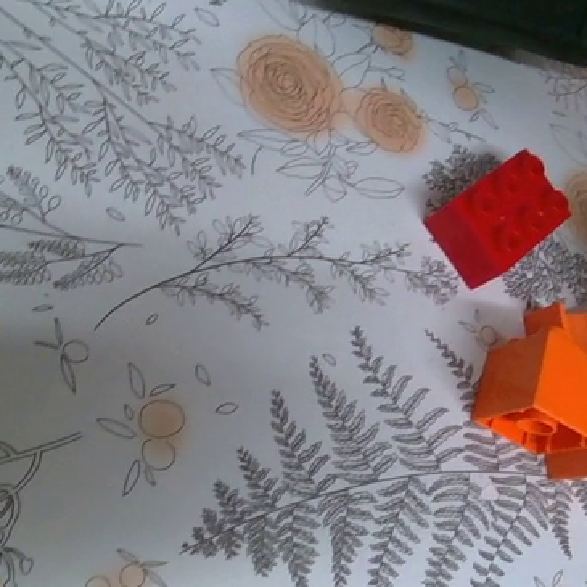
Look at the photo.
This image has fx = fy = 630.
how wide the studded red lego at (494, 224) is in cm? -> 3.0 centimeters.
